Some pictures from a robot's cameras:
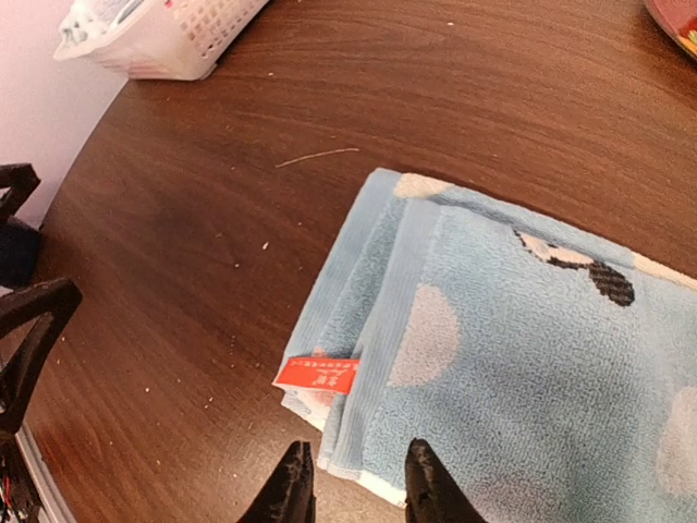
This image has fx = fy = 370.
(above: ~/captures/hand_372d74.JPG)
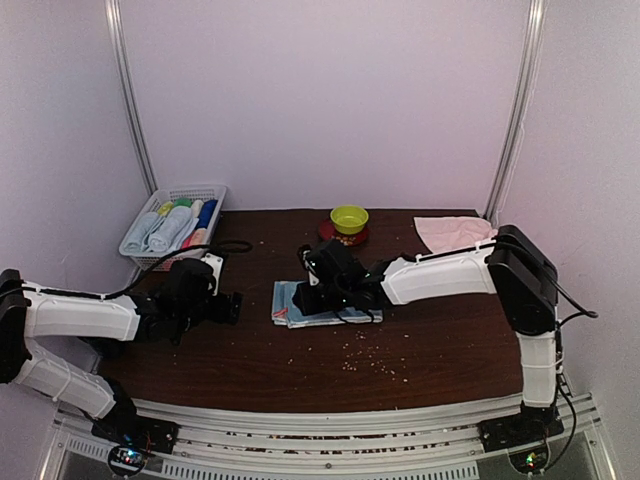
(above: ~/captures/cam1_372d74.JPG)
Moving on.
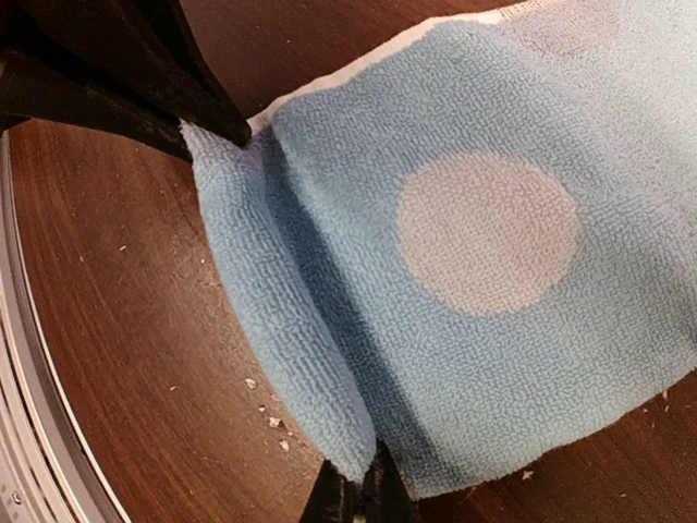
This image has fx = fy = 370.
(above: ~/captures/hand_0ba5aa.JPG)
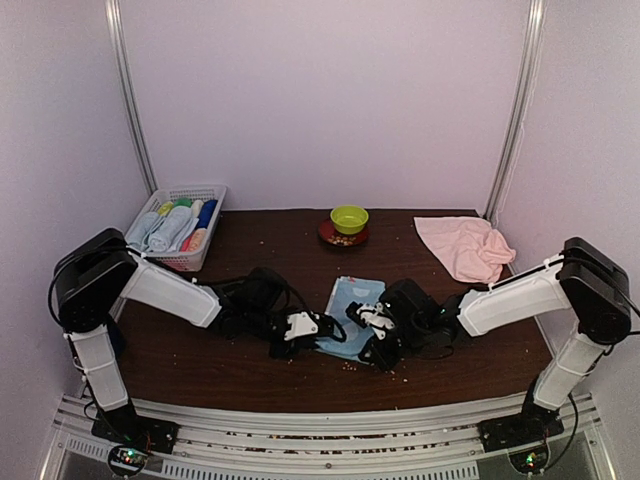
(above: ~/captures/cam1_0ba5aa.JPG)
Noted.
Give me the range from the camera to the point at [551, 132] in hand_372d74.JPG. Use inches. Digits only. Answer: 7
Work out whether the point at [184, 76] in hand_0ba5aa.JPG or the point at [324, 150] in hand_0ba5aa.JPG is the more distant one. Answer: point at [324, 150] in hand_0ba5aa.JPG
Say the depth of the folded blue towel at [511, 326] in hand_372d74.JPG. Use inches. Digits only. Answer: 5
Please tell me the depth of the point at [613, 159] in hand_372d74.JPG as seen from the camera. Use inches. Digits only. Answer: 6
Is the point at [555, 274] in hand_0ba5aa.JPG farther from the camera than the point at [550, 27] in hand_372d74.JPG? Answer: No.
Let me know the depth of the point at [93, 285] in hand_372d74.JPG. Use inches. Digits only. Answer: 10
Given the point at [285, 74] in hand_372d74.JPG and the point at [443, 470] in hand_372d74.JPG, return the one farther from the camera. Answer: point at [285, 74] in hand_372d74.JPG
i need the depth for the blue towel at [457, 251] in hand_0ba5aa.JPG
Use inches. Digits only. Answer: 4
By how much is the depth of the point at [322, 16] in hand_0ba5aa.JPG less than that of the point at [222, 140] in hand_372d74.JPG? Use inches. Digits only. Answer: 5
